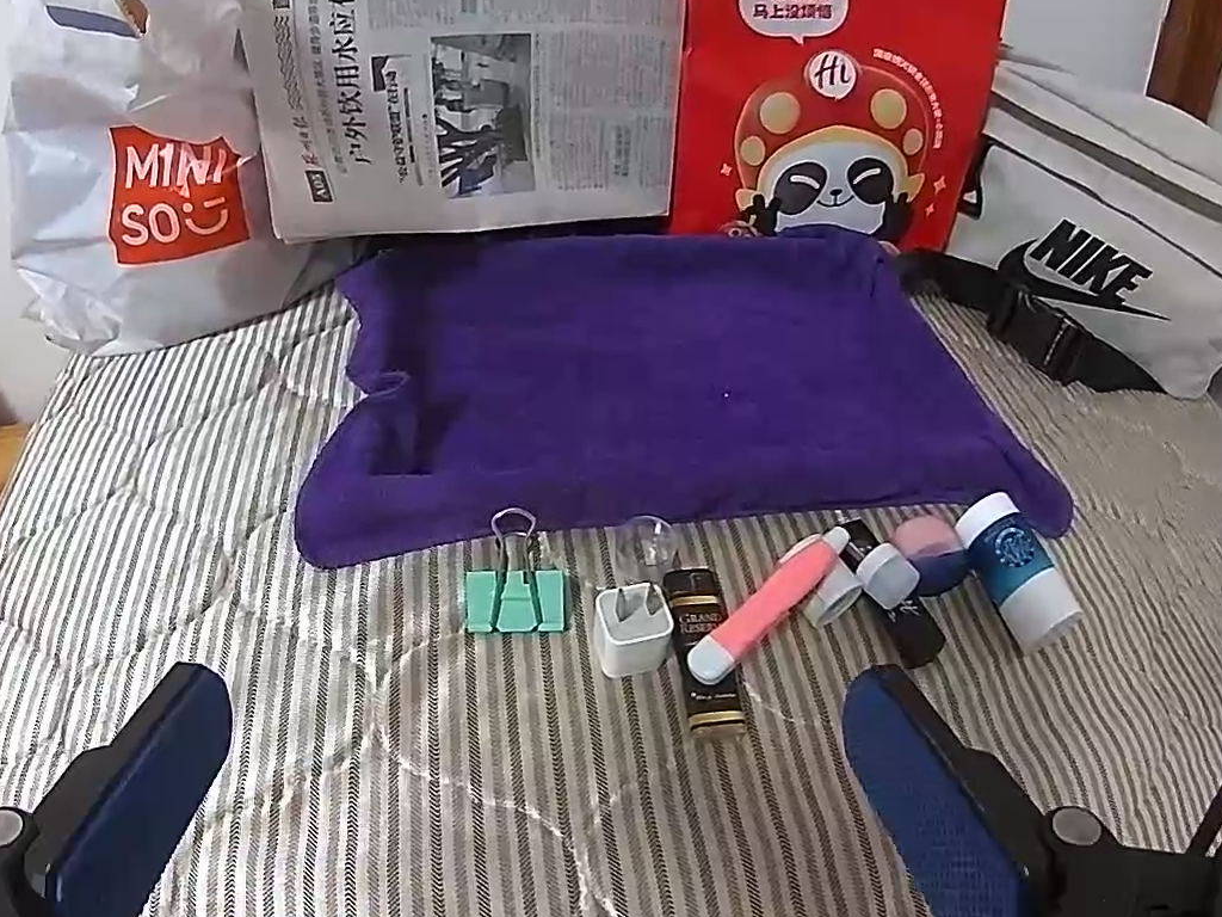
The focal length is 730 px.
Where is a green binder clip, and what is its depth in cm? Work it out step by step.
Location: (514, 598)
Edge pixels: (515, 508), (515, 633)
Apparent size = 633 - 508 = 125 px
Real size ≈ 5.6 cm
Depth = focal length * real size / apparent size = 730 * 5.6 / 125 = 32.7 cm
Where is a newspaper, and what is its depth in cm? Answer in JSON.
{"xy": [448, 75], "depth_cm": 39.6}
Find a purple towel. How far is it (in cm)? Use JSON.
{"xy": [567, 377], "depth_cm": 41.5}
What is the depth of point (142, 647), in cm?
29.8
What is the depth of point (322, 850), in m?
0.238
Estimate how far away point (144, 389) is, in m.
0.424
